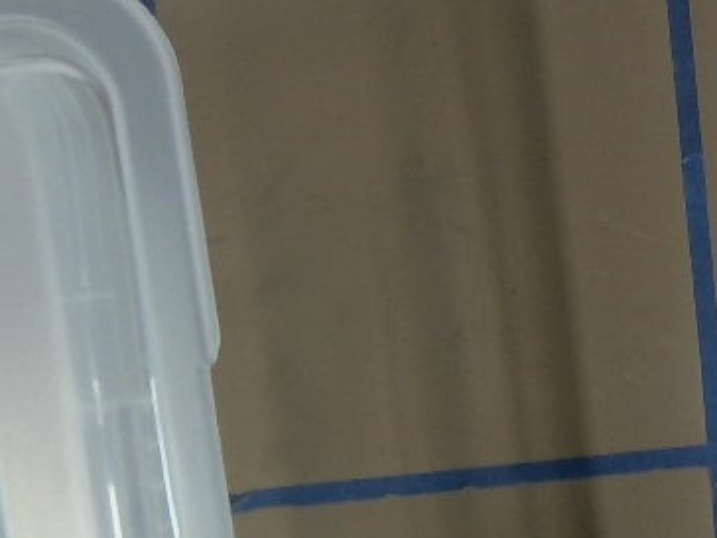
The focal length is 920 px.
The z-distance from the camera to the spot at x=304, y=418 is 414 millimeters.
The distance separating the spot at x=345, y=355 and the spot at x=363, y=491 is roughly 62 millimeters.
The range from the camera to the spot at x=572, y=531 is 410 millimeters.
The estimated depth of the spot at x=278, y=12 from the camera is 406 millimeters.
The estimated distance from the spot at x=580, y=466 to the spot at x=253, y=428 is 149 millimeters.
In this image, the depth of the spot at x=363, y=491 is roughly 414 millimeters.
